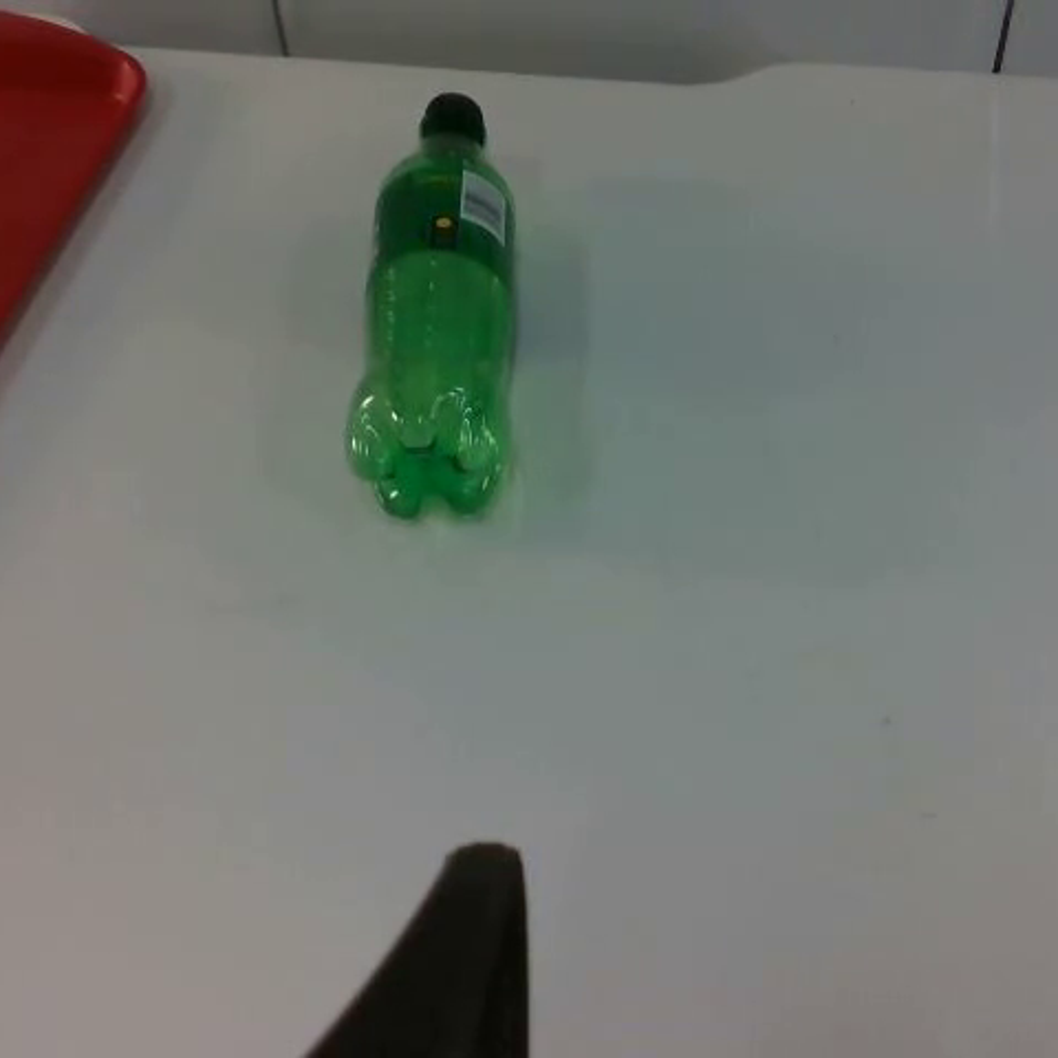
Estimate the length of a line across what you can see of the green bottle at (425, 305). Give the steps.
Real size ≈ 5.9 cm
Edge pixels: (367, 302), (514, 310)
Size in pixels = √((514 − 367)² + (310 − 302)²) = 147 px
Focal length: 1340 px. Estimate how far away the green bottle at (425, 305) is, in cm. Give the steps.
Distance from the camera = focal length × real size / size in pixels = 1340 × 5.9 / 147 = 53.8 cm
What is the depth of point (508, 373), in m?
0.546
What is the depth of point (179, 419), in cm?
56.2
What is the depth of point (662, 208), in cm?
64.9
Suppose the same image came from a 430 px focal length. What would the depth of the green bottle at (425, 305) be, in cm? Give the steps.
Distance from the camera = focal length × real size / size in pixels = 430 × 5.9 / 147 = 17.3 cm
